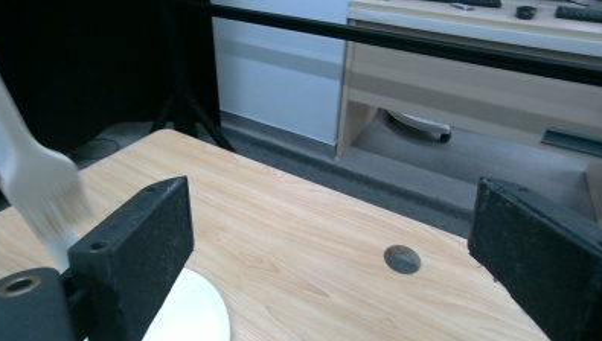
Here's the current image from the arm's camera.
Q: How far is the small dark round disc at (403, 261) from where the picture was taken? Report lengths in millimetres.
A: 451 mm
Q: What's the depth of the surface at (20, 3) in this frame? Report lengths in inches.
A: 45.6 in
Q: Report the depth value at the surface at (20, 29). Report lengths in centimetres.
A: 118.7 cm
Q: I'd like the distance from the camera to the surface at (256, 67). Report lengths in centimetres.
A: 162.7 cm
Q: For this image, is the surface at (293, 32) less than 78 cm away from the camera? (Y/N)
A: N
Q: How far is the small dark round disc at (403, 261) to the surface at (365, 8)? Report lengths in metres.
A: 1.082 m
